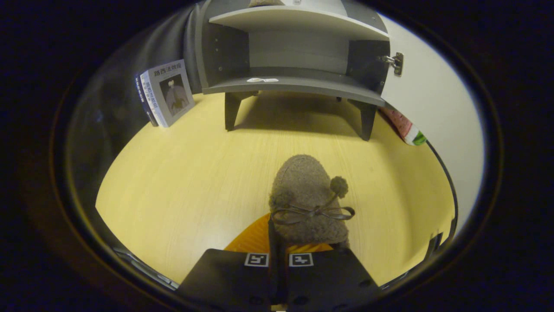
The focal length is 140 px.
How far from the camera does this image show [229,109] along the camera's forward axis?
11.09 inches

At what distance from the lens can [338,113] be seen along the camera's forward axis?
0.376 m

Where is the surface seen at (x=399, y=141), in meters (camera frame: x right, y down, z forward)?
(0.356, -0.070, 0.308)

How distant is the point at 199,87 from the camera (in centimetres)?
58.9

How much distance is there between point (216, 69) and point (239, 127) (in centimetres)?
17.0

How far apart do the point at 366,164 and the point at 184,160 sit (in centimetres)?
38.1

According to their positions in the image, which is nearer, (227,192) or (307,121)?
(227,192)

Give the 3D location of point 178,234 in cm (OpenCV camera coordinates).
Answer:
(-16.5, 13.6, 15.5)

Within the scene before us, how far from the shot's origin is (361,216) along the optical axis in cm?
18.1

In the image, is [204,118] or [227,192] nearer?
[227,192]

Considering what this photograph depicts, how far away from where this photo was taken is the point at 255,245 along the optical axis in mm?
87

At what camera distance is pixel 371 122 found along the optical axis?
0.258 meters

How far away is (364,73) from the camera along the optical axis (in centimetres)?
25.7

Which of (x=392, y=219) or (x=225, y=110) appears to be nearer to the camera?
(x=392, y=219)

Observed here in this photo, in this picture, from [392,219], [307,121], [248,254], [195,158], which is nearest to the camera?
[248,254]

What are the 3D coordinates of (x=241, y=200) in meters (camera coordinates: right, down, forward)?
(-0.060, 0.068, 0.204)

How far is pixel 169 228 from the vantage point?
0.159 metres

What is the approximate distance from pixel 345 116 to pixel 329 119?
0.216ft

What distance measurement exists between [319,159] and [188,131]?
0.344 m

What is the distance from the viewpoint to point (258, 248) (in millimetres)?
83

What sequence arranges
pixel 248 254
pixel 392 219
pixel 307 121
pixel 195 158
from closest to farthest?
pixel 248 254 → pixel 392 219 → pixel 195 158 → pixel 307 121

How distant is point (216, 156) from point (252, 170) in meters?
0.087

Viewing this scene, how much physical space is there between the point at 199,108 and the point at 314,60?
0.449m
